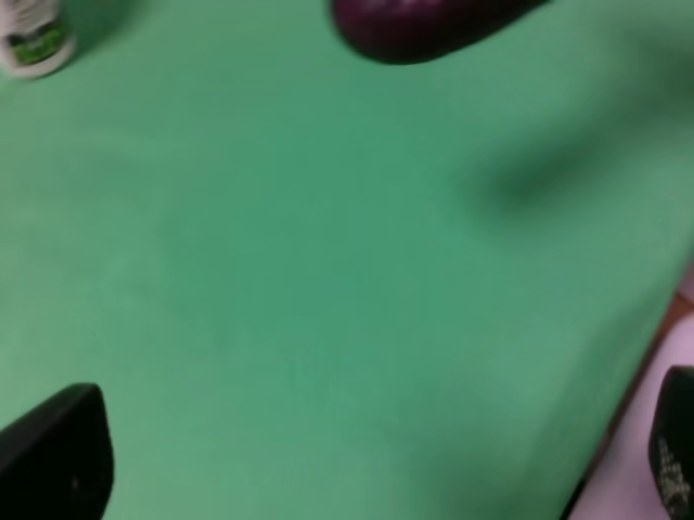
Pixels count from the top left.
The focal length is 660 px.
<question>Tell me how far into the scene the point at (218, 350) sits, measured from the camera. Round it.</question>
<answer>~14 inches</answer>
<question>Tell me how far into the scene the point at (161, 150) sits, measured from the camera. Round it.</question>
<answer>~17 inches</answer>
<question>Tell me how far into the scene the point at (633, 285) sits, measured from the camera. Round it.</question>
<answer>~16 inches</answer>
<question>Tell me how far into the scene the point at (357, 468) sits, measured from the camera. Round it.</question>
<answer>~13 inches</answer>
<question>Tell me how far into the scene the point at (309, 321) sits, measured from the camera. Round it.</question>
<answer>~15 inches</answer>
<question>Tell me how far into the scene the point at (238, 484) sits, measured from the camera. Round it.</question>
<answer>~13 inches</answer>
